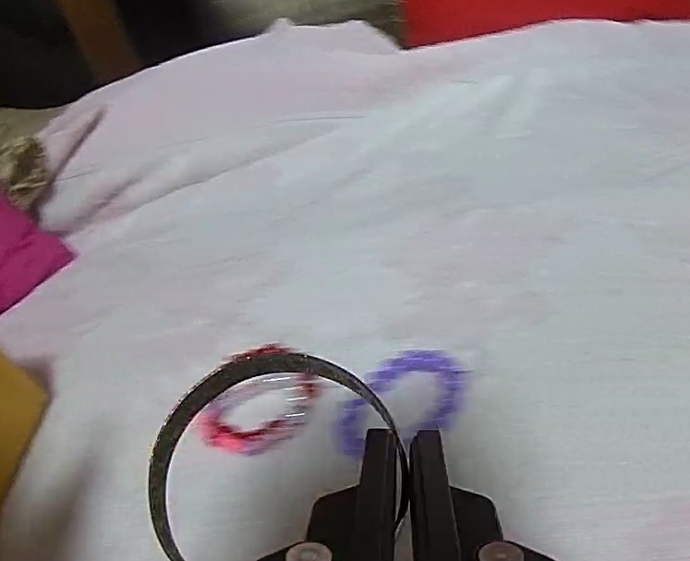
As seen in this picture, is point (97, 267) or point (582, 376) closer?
point (582, 376)

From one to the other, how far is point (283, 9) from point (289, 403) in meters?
0.88

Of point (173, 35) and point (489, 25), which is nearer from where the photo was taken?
point (489, 25)

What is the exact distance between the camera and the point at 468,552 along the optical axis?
76mm

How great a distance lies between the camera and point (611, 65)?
44.4cm

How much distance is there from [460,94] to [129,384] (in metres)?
0.36

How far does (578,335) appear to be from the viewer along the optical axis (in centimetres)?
23.4

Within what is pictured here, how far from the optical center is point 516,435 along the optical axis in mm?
209

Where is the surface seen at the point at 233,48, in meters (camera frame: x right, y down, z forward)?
(-0.137, -0.277, 0.633)

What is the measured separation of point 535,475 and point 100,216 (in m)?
0.55

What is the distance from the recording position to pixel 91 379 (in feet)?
1.11

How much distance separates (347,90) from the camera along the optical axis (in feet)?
1.76

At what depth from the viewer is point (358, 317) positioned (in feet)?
0.97

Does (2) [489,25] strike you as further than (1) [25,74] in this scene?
No

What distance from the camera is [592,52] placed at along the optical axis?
476 mm

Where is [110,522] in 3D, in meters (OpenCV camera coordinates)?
(-0.118, 0.117, 0.245)

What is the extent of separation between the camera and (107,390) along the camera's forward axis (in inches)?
12.81

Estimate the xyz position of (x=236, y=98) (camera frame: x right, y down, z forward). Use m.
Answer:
(-0.116, -0.192, 0.573)

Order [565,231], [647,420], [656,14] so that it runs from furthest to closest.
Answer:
[656,14] → [565,231] → [647,420]

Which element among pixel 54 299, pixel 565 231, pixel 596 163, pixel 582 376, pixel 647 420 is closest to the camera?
pixel 647 420

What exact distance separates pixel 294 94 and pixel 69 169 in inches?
11.29

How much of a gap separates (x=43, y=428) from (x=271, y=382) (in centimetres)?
16.3

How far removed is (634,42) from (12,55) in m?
1.00
